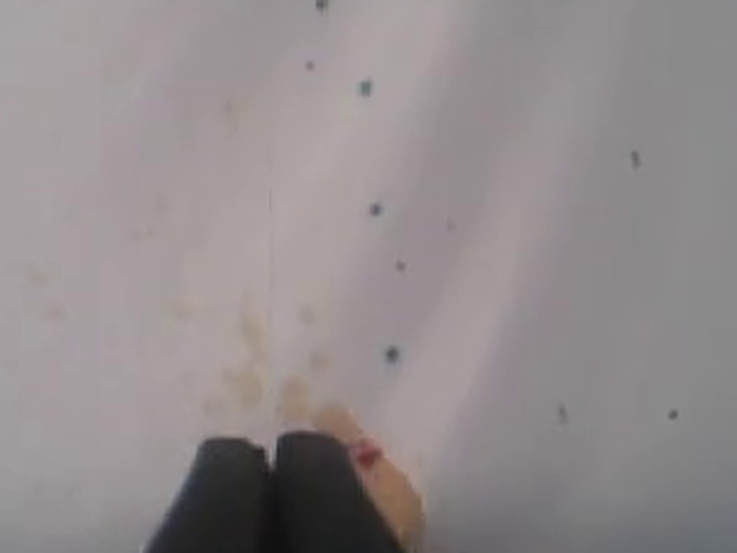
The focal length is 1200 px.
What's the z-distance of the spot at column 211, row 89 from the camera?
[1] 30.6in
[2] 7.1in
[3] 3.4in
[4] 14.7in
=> 1
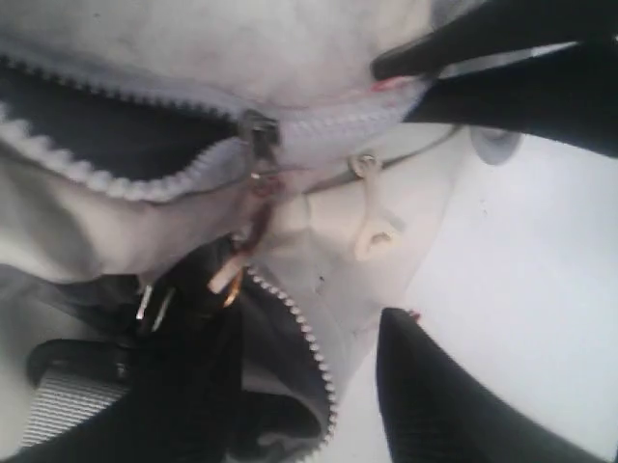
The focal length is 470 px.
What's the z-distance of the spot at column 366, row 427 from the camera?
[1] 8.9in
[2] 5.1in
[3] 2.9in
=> 1
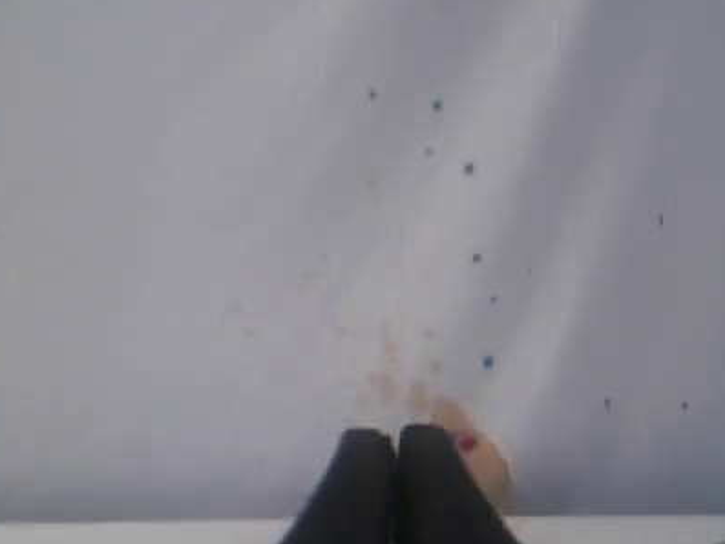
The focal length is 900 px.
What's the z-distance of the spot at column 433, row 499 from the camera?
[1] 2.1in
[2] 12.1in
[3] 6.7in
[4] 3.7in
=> 4
